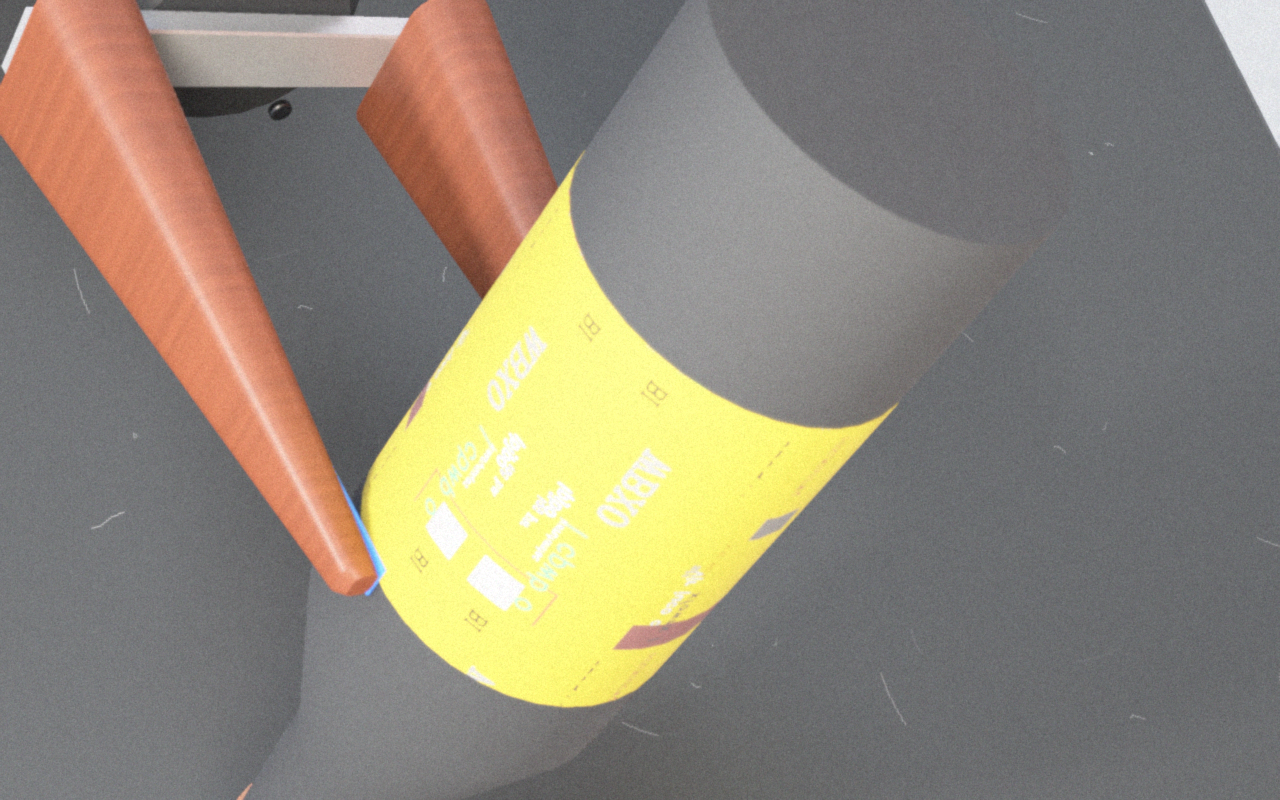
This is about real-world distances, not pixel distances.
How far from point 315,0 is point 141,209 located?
0.249 feet

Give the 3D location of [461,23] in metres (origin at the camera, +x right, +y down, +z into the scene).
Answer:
(-0.035, -0.075, 0.431)

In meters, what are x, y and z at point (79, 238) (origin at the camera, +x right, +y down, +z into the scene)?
(-0.099, -0.029, 0.383)

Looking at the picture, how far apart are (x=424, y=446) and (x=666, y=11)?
0.269 m

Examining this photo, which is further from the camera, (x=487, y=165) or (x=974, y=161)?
(x=487, y=165)

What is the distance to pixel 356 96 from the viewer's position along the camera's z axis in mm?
569

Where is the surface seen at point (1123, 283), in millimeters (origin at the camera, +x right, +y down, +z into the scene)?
(122, -29, 548)

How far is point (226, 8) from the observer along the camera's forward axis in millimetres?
414

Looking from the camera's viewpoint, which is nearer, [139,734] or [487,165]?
[487,165]

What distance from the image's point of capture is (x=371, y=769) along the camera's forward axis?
379 millimetres

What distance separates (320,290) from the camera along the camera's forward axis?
21.42 inches

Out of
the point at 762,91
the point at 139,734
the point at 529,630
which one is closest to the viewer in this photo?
the point at 762,91

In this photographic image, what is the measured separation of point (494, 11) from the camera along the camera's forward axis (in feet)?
1.908

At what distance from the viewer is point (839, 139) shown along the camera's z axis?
11.12 inches

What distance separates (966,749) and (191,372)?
0.216m

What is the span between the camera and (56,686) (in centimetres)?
49.8

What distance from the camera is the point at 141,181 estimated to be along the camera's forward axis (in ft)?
1.205

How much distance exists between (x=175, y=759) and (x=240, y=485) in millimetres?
68

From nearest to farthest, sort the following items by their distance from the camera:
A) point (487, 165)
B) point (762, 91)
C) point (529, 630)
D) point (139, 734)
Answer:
point (762, 91) → point (529, 630) → point (487, 165) → point (139, 734)

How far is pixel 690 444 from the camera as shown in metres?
0.308

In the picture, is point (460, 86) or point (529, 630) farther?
point (460, 86)

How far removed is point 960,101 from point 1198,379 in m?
0.253

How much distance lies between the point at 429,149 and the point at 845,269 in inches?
6.54
